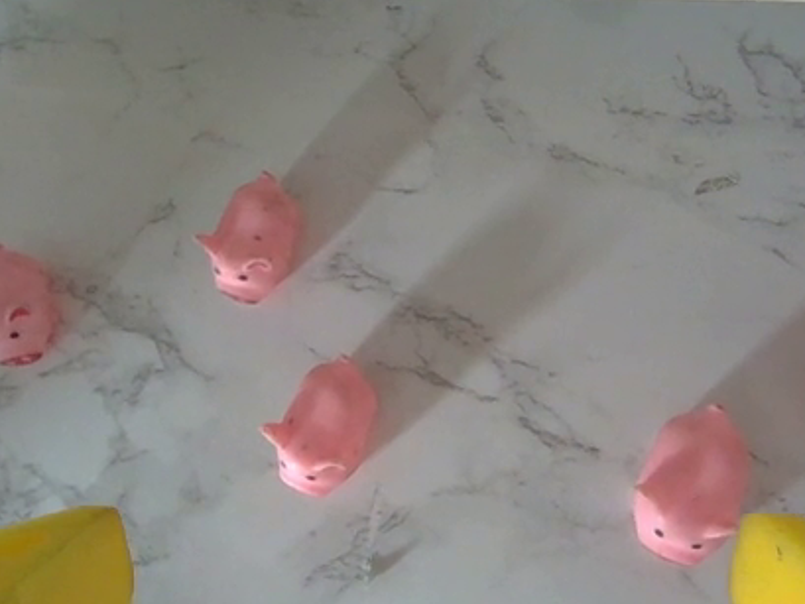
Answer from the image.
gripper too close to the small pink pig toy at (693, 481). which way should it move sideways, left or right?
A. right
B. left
B
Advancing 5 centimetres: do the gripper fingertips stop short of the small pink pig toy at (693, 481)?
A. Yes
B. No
A
